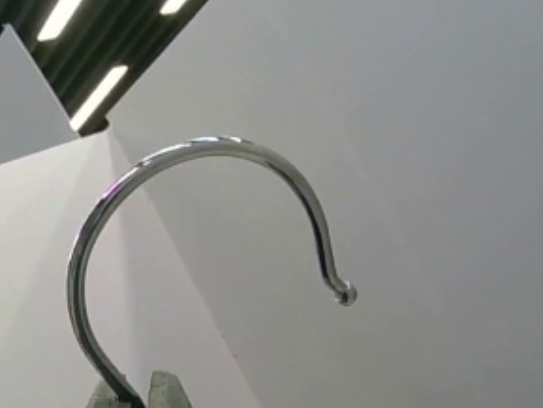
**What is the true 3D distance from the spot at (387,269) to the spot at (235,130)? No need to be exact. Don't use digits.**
twenty-nine centimetres

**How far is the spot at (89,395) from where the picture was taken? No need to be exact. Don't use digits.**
one hundred three centimetres

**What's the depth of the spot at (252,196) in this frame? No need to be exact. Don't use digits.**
one hundred nine centimetres

